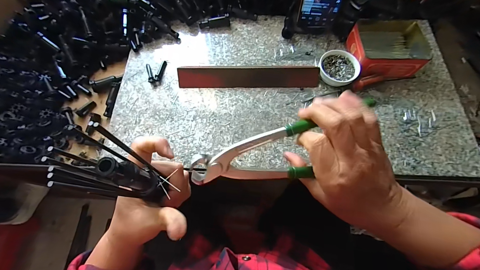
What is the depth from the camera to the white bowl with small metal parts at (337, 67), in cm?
40.1
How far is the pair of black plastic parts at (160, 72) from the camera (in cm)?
40.7
